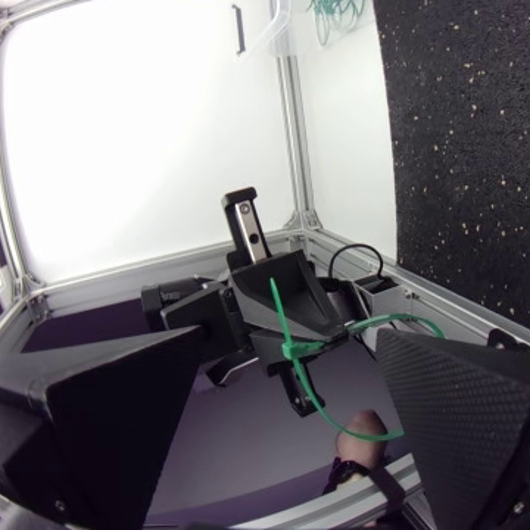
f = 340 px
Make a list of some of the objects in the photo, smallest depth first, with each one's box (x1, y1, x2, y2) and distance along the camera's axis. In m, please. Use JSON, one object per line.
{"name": "green zip tie", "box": [269, 278, 403, 442], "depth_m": 0.132}
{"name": "black phone clamp mount", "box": [141, 188, 349, 417], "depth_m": 0.218}

